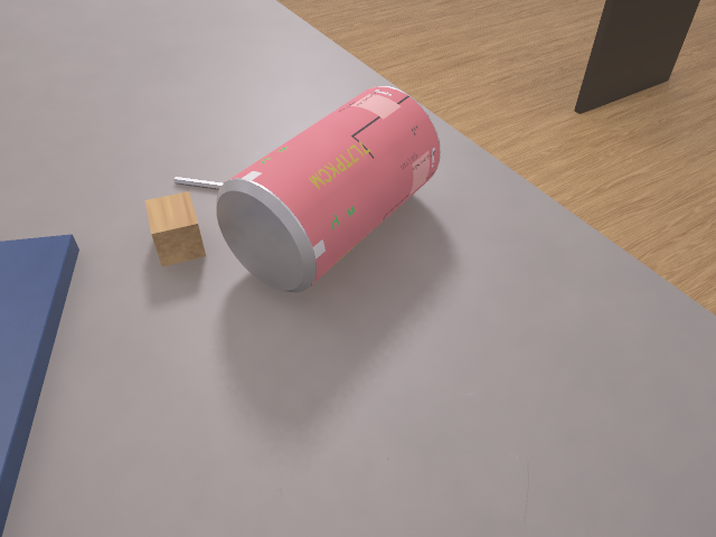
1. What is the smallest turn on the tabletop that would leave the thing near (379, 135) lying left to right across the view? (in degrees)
About 53 degrees.
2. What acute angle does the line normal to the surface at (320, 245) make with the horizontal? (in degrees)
About 14 degrees.
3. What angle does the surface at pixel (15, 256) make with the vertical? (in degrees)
About 90 degrees.
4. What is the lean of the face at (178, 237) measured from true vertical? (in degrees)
About 0 degrees.
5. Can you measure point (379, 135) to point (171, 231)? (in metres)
About 0.121 meters.
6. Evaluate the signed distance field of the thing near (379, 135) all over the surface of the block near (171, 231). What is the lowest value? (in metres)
About 0.014 meters.
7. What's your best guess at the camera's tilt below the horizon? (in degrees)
About 44 degrees.
